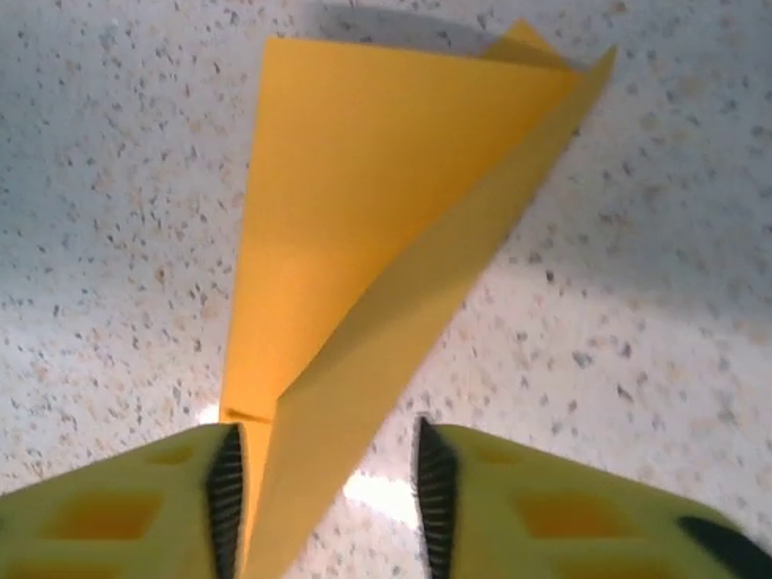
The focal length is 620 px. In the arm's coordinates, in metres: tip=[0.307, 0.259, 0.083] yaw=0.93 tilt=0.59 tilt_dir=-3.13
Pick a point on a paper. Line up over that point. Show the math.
Paper: at (399, 163)
Where the gripper would land: (438, 355)
Gap right in the picture ≈ -0.008 m
Gap up in the picture ≈ 0.050 m
Picture right, in the arm's axes = (cos(yaw), sin(yaw)) = (cos(0.93), sin(0.93)) = (0.598, 0.802)
Picture up, in the arm's axes = (-sin(yaw), cos(yaw)) = (-0.802, 0.598)
Move = gap right × picture right + gap up × picture up = -0.008 × (0.598, 0.802) + 0.050 × (-0.802, 0.598) = (-0.045, 0.023) m
New position = tip + move = (0.307, 0.259) + (-0.045, 0.023) = (0.262, 0.282) m
Distance to move = √((-0.045)² + 0.023²) = 0.051 m
Lined up already (within 0.02 m)? 0.051 ≥ 0.02, so no
